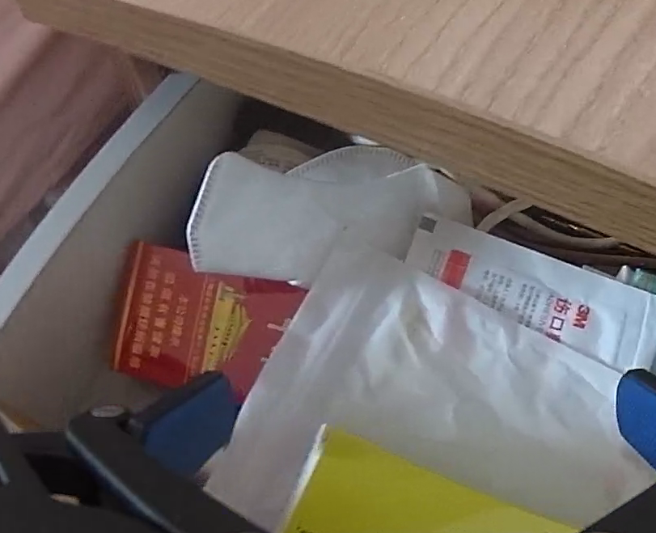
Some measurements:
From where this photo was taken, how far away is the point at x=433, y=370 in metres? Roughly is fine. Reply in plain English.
It's 0.21 metres away.
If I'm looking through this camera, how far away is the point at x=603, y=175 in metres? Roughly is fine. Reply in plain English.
I'd estimate 0.12 metres.
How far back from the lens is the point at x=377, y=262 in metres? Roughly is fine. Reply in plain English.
Approximately 0.22 metres.
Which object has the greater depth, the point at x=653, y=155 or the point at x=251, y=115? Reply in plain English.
The point at x=251, y=115 is the more distant one.
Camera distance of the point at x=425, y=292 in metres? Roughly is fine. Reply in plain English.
It's 0.21 metres away.
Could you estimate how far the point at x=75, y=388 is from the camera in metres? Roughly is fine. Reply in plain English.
It's about 0.23 metres away.
